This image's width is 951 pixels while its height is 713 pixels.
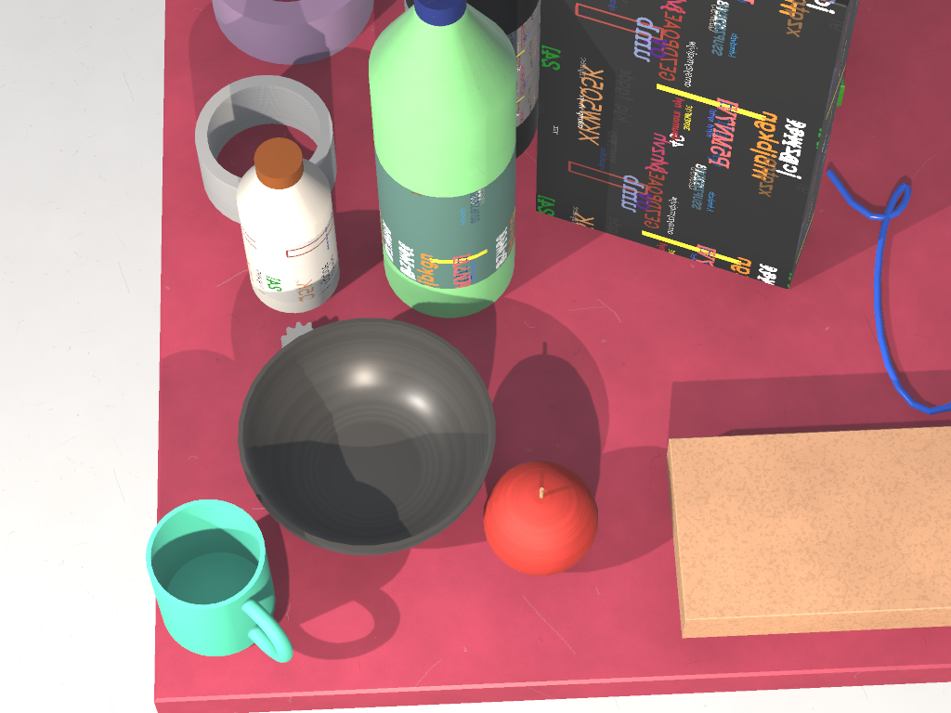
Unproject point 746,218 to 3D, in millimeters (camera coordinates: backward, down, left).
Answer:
(-1644, -89, -175)

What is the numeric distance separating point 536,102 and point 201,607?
437 millimetres

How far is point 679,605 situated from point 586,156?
0.295 m

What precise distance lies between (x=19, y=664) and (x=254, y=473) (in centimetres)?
95.0

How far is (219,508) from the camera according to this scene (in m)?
1.553

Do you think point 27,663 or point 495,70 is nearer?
point 495,70

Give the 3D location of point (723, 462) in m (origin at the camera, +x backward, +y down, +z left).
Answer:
(-1.610, 0.067, -0.156)

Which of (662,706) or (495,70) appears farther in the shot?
(662,706)

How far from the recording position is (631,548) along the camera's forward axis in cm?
161.8

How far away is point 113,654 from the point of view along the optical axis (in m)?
2.476

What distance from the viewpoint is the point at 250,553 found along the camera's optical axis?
5.244 feet

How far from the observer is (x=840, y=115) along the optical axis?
176.7 centimetres

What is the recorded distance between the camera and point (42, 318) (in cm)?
264.8

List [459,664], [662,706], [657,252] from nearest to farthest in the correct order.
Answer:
[459,664], [657,252], [662,706]

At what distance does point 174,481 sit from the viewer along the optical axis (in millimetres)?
1642

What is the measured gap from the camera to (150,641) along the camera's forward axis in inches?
97.73

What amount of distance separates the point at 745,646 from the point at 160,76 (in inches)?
54.79

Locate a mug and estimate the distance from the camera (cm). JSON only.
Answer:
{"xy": [214, 571], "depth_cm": 160.9}
